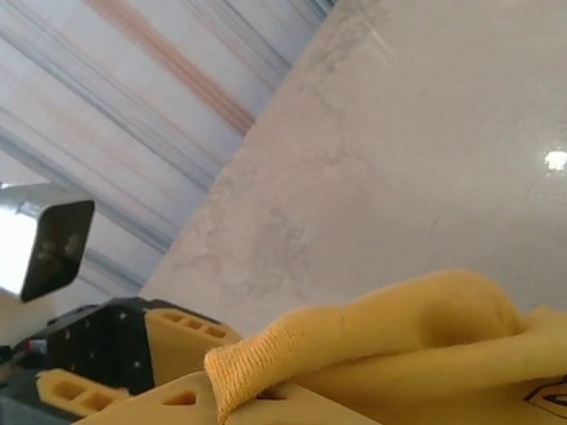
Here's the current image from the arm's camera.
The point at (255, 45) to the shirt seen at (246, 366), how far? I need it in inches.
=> 30.5
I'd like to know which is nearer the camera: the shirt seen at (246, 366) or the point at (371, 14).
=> shirt seen at (246, 366)
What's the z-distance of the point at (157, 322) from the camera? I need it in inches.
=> 9.9
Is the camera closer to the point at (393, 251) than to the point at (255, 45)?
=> yep
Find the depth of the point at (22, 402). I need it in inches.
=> 6.3
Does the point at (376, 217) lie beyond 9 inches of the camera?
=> yep
